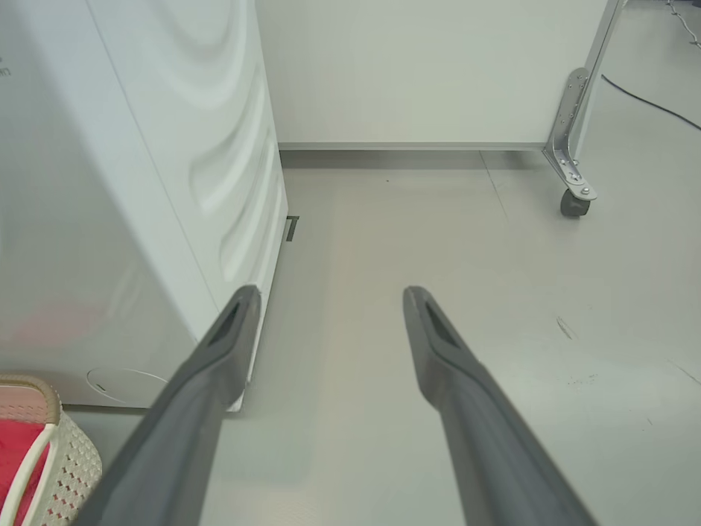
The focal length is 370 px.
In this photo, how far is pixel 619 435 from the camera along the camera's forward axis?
1.476 ft

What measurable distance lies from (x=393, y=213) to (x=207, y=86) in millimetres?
491

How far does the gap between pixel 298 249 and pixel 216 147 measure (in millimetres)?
338

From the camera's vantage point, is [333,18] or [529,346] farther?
[333,18]

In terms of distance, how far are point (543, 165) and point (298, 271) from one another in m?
0.652

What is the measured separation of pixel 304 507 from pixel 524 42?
83.4 cm

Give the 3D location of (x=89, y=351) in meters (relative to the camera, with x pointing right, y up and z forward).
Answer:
(-0.264, -0.088, 0.335)

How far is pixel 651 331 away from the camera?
0.565 m

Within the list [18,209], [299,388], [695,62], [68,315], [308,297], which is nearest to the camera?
[18,209]

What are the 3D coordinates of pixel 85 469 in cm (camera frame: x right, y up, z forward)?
(-29.1, -22.7, 34.9)

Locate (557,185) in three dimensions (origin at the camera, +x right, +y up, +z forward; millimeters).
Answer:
(454, 171, 854)

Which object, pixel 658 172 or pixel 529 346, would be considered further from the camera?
pixel 658 172

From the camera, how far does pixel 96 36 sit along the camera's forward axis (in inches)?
7.93

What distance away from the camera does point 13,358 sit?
0.346 metres

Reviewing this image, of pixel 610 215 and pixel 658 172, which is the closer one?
pixel 610 215

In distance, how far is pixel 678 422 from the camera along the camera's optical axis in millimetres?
461

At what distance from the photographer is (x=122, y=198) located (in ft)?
0.729

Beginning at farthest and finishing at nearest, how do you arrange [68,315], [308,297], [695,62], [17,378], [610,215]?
[695,62]
[610,215]
[308,297]
[17,378]
[68,315]

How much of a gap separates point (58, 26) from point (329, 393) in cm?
45.1

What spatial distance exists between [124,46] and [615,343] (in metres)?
0.674

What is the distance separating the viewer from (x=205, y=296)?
34.3 cm

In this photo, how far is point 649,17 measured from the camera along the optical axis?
6.551 ft

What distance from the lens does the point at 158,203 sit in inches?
10.46
